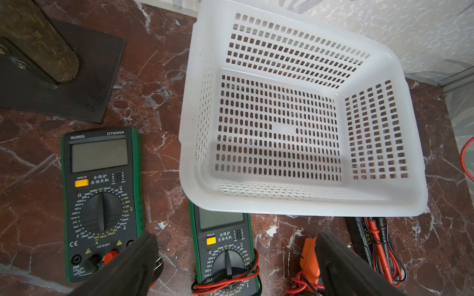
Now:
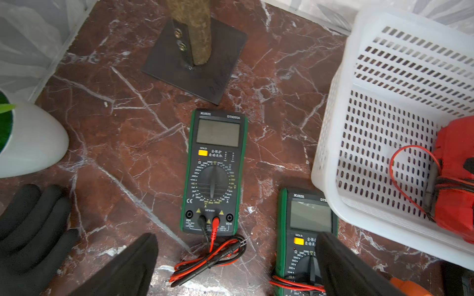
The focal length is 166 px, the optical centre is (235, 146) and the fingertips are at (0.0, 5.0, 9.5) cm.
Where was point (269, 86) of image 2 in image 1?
[161, 90]
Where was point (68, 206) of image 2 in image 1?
out of view
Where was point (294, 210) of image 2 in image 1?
[202, 211]
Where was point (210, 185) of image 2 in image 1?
[97, 217]
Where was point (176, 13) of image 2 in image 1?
out of view
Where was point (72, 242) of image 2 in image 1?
out of view
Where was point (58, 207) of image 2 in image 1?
out of view
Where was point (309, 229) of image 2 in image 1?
[220, 225]
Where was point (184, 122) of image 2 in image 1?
[58, 152]
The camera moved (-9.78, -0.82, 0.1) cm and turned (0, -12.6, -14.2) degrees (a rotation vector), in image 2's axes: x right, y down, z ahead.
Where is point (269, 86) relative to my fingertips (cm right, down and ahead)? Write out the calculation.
Same point in image 1: (161, 90)
Lens distortion: small
Without the rotation = (161, 90) rotated by (0, 12.6, 14.2) degrees = (216, 82)
Disparity in x = 216 - 269 = -53 px
Pixels from centre = 216 - 235 = -19 px
Depth = (focal length * move right - pixels from centre * move ahead) / disparity = (166 * (-9.78) - (-19) * 0.1) / (-53) = (-1623.48 - (-1.9)) / (-53) = -1621.58 / (-53) = 30.6 cm
Right of the camera ≈ 6.3 cm
Down from the camera ≈ -10.5 cm
From the fingertips = (right, down, depth) - fingertips = (6.3, -10.5, 30.6) - (0.0, 5.0, 9.5) = (6.3, -15.5, 21.1) cm
Between the fingers? no
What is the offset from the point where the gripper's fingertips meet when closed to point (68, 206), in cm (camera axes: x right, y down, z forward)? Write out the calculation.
Same point in image 1: out of view, so can't triangulate
Estimated depth ≈ 22.5 cm
Right of the camera ≈ -22.7 cm
Down from the camera ≈ 7.5 cm
From the fingertips = (right, down, depth) - fingertips = (-22.7, 7.5, 22.5) - (0.0, 5.0, 9.5) = (-22.7, 2.5, 13.0) cm
Between the fingers? no
